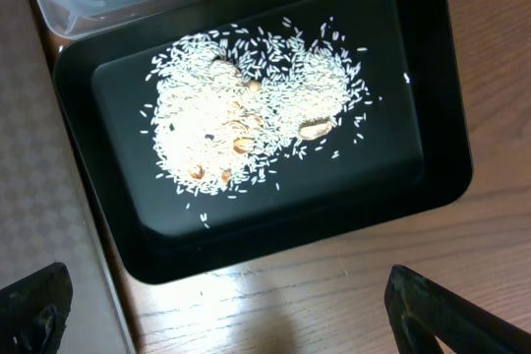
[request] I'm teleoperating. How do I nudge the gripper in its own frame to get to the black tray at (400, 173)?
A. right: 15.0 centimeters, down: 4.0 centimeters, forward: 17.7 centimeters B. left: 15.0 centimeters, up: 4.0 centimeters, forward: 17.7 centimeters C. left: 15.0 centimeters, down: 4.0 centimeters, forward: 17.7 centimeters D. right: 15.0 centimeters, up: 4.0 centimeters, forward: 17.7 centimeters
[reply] A
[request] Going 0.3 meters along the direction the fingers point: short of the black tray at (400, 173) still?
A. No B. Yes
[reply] A
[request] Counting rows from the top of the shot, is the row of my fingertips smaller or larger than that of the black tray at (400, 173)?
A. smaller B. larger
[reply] B
